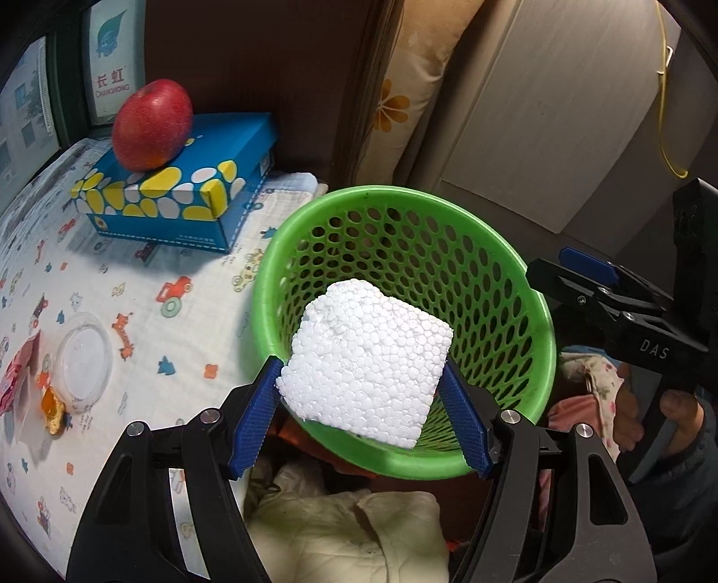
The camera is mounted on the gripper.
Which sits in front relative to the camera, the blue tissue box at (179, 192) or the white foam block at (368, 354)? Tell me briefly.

Closer: the white foam block

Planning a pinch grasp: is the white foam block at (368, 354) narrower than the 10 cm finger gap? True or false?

True

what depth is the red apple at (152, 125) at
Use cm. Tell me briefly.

I'd say 14.8 cm.

